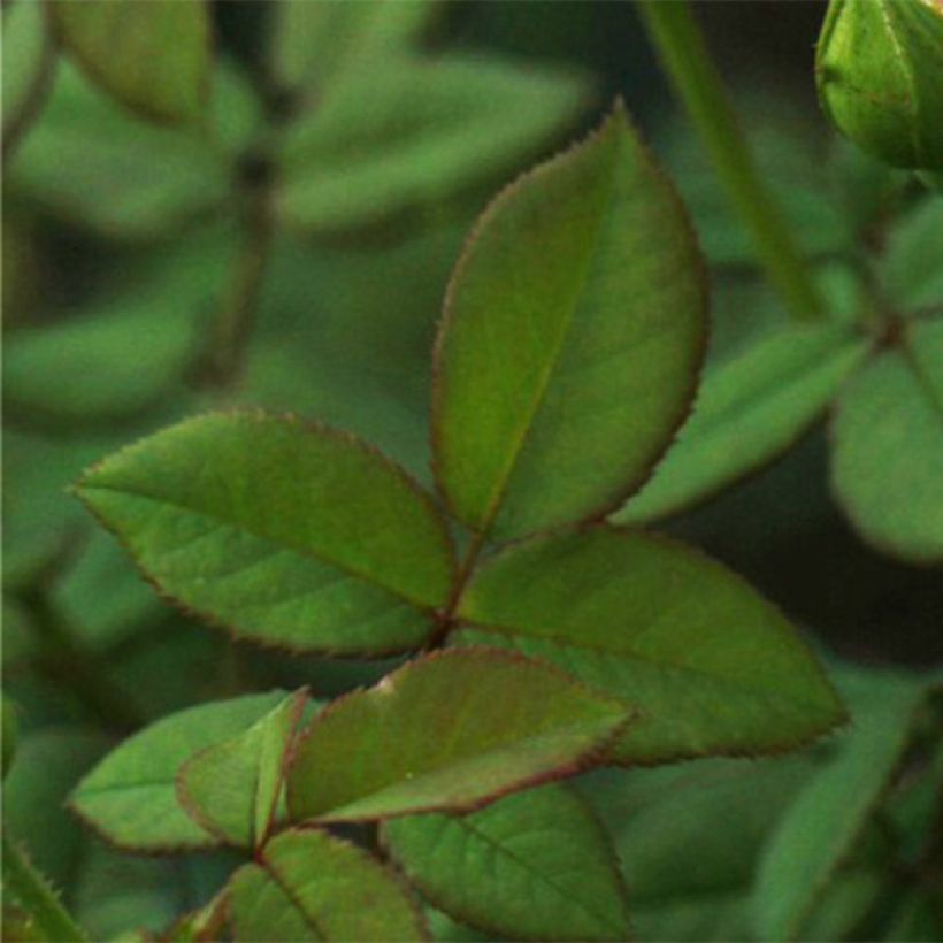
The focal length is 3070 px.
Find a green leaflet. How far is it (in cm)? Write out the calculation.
Pixel: (567, 340)
Endpoints: (508, 537), (622, 109)
Size in the image = sqrt((622 - 508)**2 + (537 - 109)**2) = 443 px
Physical size ~ 3.9 cm
Depth = focal length * physical size / size in the image = 3070 * 3.9 / 443 = 27.0 cm
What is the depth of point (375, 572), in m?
0.272
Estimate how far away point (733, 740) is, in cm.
26.3
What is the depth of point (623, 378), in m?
0.271
